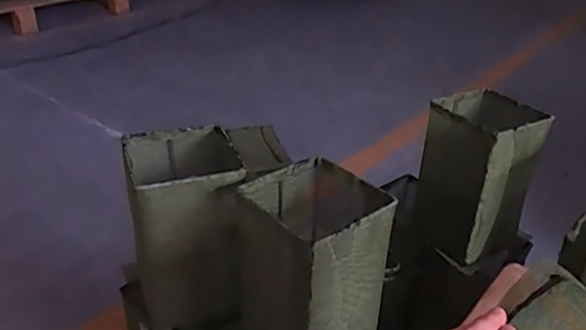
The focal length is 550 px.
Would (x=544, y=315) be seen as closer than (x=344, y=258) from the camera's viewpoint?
Yes

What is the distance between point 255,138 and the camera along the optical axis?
159.1cm

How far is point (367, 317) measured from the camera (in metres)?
0.698

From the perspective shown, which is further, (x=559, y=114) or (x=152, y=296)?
(x=559, y=114)

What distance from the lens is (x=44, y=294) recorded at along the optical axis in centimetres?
124.6

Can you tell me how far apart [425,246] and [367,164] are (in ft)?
2.592

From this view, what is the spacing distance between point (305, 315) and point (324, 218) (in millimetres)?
131

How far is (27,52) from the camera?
2.401m

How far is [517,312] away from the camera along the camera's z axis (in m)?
0.376

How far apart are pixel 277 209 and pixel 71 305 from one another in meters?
0.767

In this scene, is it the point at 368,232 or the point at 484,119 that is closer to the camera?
the point at 368,232

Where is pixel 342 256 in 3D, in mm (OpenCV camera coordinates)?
(55, 102, 608)

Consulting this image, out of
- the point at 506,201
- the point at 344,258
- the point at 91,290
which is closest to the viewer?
the point at 344,258

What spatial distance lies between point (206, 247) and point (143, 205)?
119 mm

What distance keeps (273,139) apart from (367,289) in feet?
3.275

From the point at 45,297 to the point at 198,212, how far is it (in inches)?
28.24

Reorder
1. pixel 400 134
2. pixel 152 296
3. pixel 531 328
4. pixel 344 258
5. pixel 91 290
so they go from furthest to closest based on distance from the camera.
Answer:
pixel 400 134, pixel 91 290, pixel 152 296, pixel 344 258, pixel 531 328

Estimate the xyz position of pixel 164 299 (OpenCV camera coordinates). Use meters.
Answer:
(-0.190, 0.199, 0.811)

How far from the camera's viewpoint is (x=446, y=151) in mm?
949

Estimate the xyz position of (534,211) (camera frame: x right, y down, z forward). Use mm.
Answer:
(804, 155, 1821)

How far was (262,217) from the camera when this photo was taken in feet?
2.085

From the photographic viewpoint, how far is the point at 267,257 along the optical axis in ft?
2.203

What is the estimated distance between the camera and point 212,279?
792 mm
